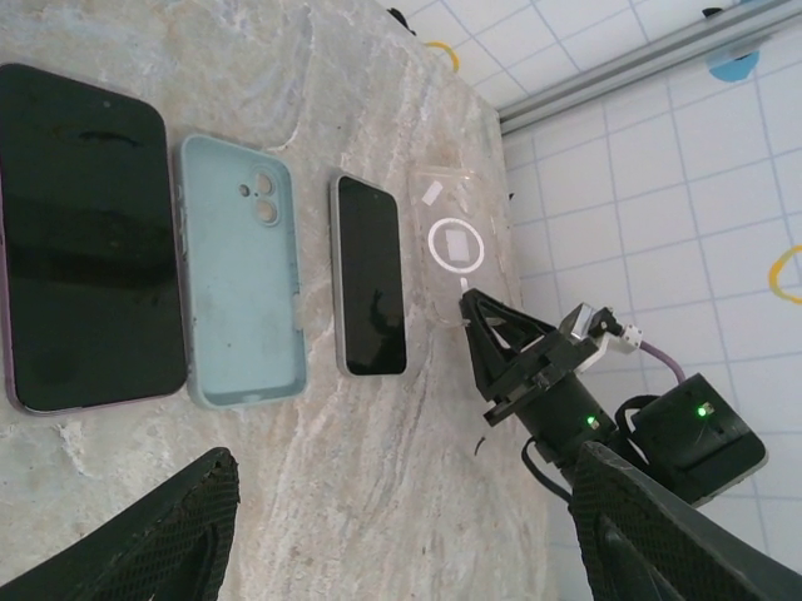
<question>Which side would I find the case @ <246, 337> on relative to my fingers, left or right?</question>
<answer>left</answer>
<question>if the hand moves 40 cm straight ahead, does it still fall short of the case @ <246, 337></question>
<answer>No</answer>
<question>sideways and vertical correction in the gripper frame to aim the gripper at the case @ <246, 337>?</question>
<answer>8.9 cm left, 7.3 cm down</answer>
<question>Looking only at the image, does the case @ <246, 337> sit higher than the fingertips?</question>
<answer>Yes</answer>
